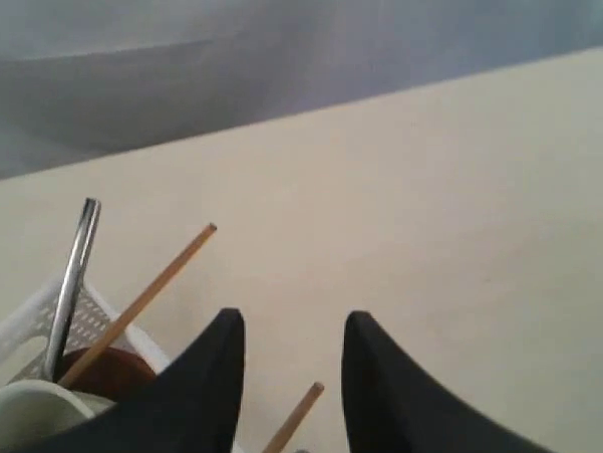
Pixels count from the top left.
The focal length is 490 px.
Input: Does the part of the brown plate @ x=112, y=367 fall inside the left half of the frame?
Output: yes
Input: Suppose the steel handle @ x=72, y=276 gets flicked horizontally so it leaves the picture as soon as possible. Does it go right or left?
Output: left
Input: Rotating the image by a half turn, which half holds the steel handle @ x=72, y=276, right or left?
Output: right
